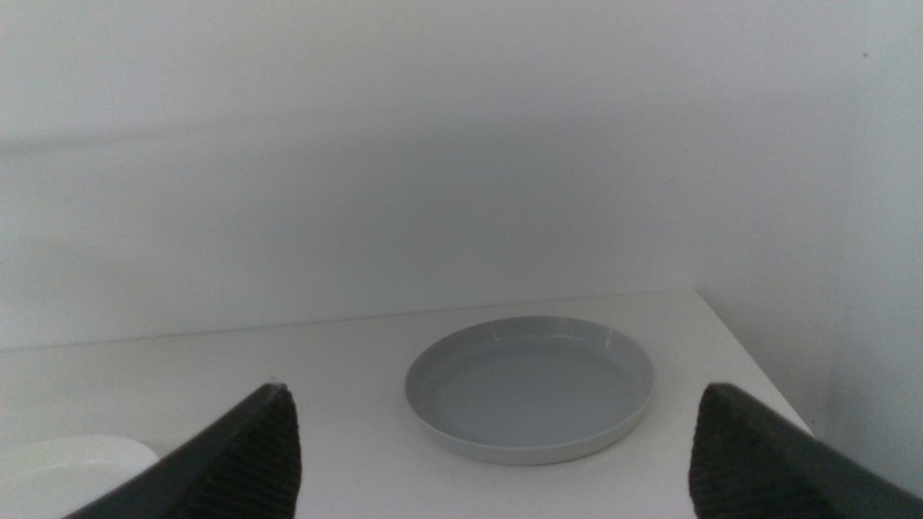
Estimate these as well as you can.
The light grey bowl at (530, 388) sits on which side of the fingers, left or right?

right

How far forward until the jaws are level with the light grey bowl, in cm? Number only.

34.0

